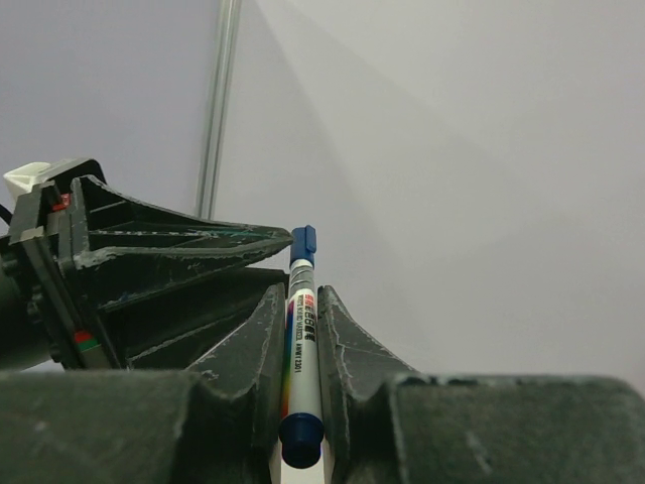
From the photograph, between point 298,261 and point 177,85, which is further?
point 177,85

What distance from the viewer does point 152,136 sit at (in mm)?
769

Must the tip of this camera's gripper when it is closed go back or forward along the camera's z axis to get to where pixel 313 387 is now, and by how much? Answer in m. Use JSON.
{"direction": "back", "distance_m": 0.042}

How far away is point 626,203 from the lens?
0.624 meters

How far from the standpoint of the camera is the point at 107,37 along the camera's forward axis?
657 millimetres

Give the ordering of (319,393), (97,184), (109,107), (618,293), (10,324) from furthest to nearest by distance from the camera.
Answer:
1. (109,107)
2. (618,293)
3. (97,184)
4. (10,324)
5. (319,393)

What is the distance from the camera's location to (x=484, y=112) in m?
0.696

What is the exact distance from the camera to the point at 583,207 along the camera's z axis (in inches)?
25.45

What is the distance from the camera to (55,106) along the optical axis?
1.972 ft

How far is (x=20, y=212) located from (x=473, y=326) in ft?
2.217

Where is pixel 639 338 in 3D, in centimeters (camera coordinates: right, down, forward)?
(44.8, 13.6, 62.7)

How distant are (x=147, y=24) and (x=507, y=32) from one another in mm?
580

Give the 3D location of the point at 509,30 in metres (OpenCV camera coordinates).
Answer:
(0.286, -0.323, 0.674)

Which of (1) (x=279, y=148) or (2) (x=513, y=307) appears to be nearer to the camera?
(2) (x=513, y=307)

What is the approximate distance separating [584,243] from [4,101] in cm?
82.0

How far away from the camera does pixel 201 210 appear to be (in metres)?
0.909

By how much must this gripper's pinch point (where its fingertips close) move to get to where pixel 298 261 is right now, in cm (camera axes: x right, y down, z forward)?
(-0.3, -0.9, 3.2)

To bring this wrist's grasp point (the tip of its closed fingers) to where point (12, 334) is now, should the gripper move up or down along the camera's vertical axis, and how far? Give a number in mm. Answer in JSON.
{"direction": "down", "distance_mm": 18}

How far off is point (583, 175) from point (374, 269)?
13.81 inches

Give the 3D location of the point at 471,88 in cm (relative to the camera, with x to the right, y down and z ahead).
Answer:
(23.7, -24.6, 70.2)

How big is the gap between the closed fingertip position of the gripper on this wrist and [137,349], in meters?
0.074

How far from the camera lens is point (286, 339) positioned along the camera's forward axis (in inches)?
4.98

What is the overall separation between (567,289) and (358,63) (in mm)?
508

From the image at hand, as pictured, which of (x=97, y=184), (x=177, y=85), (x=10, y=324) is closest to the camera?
(x=10, y=324)

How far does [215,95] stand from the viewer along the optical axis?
0.877 meters

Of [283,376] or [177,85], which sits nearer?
[283,376]
